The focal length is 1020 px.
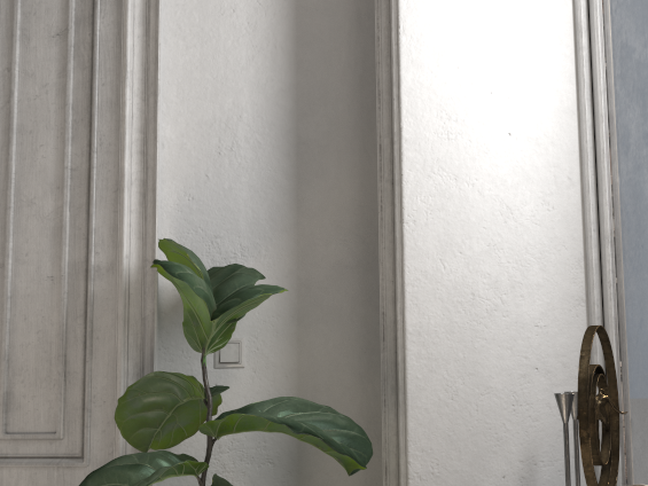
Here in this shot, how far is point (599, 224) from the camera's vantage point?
2471 millimetres

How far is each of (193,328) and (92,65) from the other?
0.93 m

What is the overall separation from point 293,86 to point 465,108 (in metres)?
0.58

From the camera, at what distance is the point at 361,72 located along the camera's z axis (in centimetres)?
290

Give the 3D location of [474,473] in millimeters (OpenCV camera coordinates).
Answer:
(358, 552, 2414)

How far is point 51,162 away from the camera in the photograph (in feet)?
9.66

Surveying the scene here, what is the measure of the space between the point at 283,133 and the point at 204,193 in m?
0.28

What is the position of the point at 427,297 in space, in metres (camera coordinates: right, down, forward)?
(0.25, 0.13, 2.46)

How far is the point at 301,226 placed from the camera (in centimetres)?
284

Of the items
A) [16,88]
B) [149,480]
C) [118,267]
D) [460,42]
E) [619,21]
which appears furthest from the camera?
[16,88]

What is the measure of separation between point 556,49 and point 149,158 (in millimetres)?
1127

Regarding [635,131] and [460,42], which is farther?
[460,42]

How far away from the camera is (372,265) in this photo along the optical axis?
9.30ft

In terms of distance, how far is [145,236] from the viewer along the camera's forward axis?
2801 millimetres

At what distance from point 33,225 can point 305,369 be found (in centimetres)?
87

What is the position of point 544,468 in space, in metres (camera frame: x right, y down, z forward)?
(0.53, 0.54, 2.42)

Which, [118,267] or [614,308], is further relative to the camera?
[118,267]

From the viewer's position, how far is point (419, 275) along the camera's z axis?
2.47m

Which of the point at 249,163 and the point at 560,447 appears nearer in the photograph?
the point at 560,447

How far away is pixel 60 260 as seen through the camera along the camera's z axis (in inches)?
114

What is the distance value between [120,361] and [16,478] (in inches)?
17.3

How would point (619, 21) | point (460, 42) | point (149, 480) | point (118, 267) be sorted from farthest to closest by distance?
point (118, 267), point (460, 42), point (619, 21), point (149, 480)

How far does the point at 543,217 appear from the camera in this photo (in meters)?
2.50
